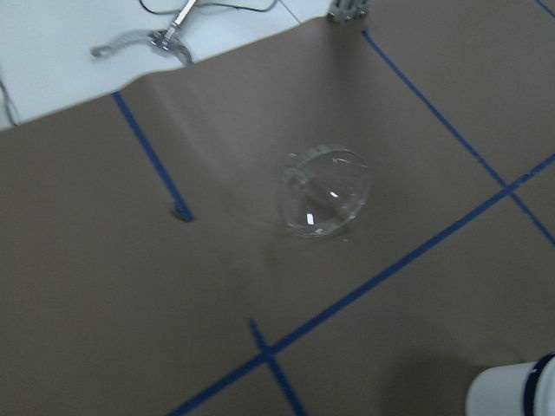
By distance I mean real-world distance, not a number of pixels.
* **distance between point (385, 377) and point (268, 393):** 12.6 centimetres
* **nearer the camera, point (424, 401) or point (524, 105):** point (424, 401)
* **true distance point (465, 81) to point (185, 232):** 50.5 centimetres
* **point (459, 216) distance from lens:** 53.4 centimetres
* **viewer distance to point (385, 377):** 42.9 centimetres
* **closer to camera (point (185, 232) vs point (465, 81)):** point (185, 232)
* **point (268, 393) z-depth:** 40.4 centimetres
